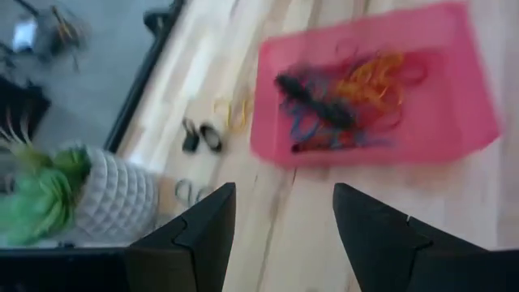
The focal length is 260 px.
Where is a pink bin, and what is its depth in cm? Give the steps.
Location: (448, 128)
Opposite edges: (355, 21), (379, 163)
Size in the image = sqrt((379 - 355)^2 + (163 - 21)^2) = 144 px
Physical size: about 18.8 cm
Distance = focal length * physical size / size in the image = 260 * 18.8 / 144 = 33.9 cm
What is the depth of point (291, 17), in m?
0.476
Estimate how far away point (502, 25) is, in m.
0.338
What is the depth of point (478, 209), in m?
0.277
